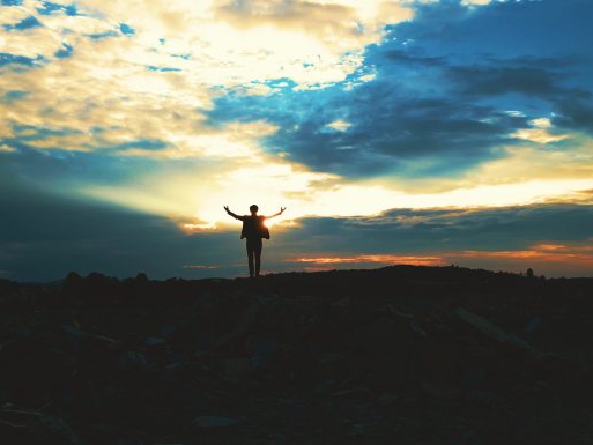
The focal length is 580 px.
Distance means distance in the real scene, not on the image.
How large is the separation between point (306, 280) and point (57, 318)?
723 cm

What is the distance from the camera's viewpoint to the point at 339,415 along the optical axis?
5827 mm

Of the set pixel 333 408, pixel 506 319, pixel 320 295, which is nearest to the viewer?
pixel 333 408

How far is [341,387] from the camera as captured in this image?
22.2 ft

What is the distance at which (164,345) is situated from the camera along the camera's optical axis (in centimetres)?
875

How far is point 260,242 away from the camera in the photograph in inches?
591

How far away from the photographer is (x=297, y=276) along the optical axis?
16656 mm

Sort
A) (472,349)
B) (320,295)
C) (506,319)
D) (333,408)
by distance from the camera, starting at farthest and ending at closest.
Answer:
(320,295)
(506,319)
(472,349)
(333,408)

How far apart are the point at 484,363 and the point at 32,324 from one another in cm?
669

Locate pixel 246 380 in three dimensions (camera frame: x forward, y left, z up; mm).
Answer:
(7059, 610, -1940)

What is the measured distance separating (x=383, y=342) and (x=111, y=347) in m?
3.47

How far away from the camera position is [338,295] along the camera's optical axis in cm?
1388

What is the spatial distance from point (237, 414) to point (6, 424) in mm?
2258

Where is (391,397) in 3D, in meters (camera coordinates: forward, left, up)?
(6.32, -1.02, -1.89)

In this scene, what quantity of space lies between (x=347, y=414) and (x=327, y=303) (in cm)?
332

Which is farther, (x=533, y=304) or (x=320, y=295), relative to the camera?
(x=320, y=295)

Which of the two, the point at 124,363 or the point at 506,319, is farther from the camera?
the point at 506,319

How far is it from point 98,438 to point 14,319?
6.33 m

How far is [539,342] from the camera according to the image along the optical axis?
8.99 metres

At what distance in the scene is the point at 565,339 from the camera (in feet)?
29.7

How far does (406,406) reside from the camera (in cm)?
614

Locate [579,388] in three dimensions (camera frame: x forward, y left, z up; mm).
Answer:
(6525, -3126, -1841)

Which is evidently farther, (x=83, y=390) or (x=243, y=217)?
(x=243, y=217)
